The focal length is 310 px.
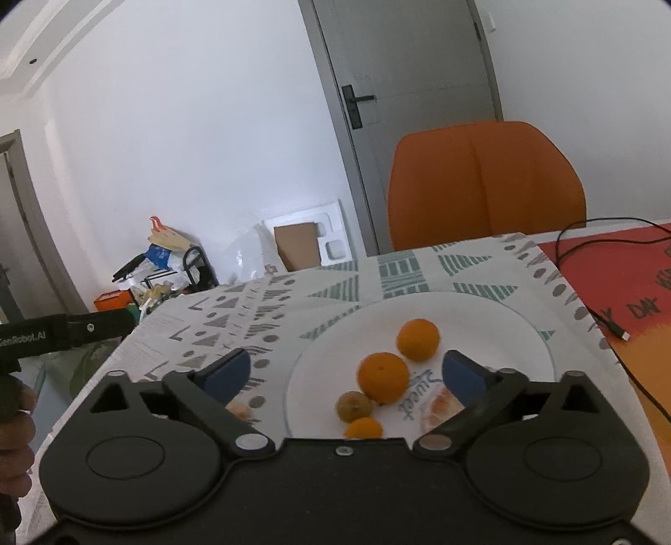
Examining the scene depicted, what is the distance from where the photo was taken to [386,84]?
1.352 meters

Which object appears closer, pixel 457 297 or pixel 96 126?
pixel 457 297

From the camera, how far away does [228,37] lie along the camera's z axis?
1.257 meters

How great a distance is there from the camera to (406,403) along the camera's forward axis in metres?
0.237

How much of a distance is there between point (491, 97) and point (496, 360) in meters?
1.617

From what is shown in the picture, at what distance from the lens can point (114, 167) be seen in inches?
64.78

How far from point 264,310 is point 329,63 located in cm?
143.0

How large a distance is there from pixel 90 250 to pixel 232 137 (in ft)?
5.472

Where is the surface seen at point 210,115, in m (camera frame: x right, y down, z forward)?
(-0.763, -0.918, 1.486)

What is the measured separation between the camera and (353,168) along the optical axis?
1.576 meters

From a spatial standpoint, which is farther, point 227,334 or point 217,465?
point 227,334

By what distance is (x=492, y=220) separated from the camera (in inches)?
26.55

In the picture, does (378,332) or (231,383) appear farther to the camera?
(378,332)

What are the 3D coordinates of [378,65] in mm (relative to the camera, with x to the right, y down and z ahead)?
(164, -1062, 1305)

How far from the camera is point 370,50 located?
1267 mm

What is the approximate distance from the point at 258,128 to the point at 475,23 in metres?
1.311

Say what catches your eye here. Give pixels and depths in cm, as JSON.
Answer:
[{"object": "white round plate", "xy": [495, 331], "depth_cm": 24.6}, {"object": "small brownish fruit", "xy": [353, 406], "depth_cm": 22.2}, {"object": "smaller orange fruit", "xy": [363, 429], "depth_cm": 19.8}]

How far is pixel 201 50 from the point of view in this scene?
4.244ft
